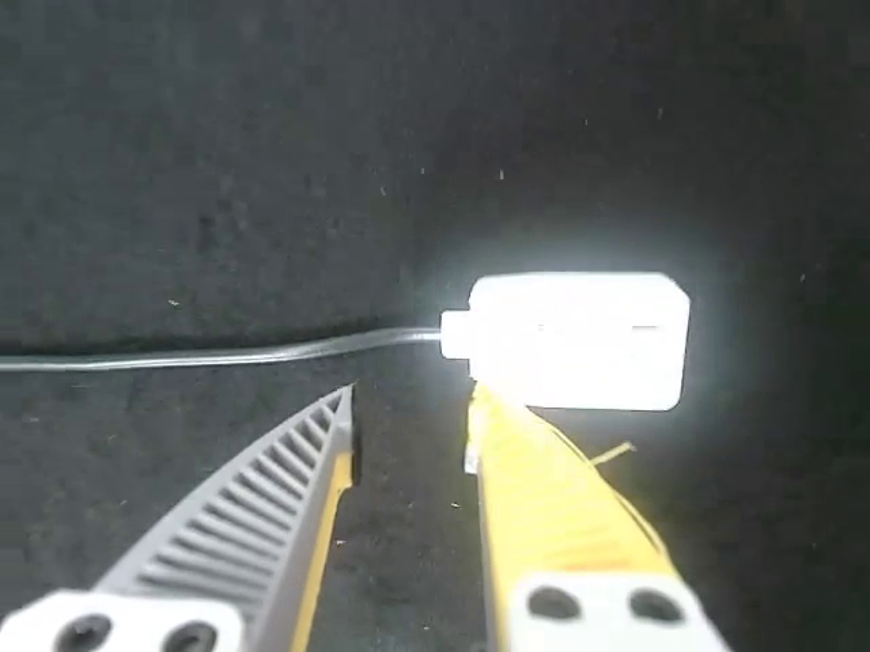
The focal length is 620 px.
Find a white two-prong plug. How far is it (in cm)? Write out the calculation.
Position in the image: (578, 340)
Edges: (440, 338), (685, 343)
Span in pixels = √((685 - 440)² + (343 - 338)²) = 245 px
True span ≈ 5.9 cm
Distance = focal length × true span / span in pixels = 620 × 5.9 / 245 = 14.9 cm
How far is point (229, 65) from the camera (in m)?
0.15
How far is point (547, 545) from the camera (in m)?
0.09
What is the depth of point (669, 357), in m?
0.14
